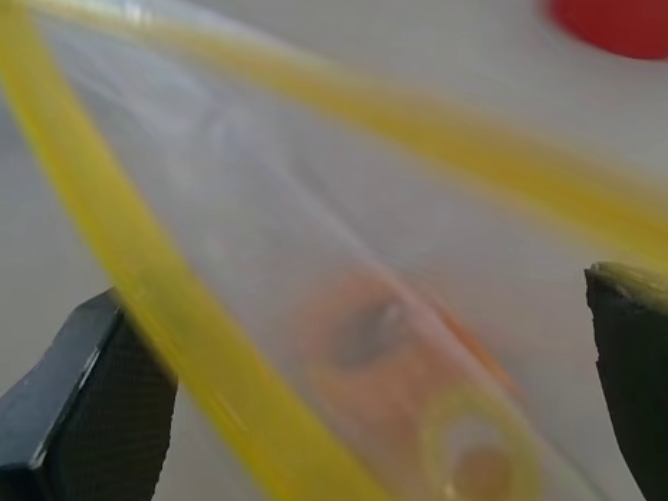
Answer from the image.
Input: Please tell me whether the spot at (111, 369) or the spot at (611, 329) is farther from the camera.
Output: The spot at (611, 329), I'd say.
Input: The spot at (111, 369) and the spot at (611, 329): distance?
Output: It comes to 3.0 in.
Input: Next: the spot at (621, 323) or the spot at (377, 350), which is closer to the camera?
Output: That's the spot at (621, 323).
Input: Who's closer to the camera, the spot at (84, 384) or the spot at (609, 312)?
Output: The spot at (84, 384), by the look of it.
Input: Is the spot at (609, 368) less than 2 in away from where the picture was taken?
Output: No
